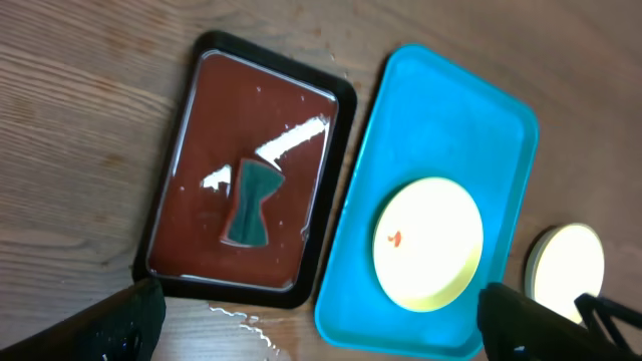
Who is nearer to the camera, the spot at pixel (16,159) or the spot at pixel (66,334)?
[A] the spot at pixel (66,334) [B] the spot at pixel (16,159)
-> [A] the spot at pixel (66,334)
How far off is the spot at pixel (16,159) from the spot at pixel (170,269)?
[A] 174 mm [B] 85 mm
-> [A] 174 mm
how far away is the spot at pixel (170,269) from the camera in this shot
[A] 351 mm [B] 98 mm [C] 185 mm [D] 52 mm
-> [A] 351 mm
